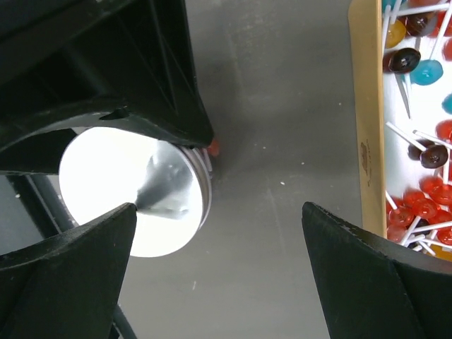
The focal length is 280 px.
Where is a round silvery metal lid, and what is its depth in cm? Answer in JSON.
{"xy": [111, 167], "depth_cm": 14.1}
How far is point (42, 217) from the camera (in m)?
0.267
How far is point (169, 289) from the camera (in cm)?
26.6
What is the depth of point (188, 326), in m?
0.281
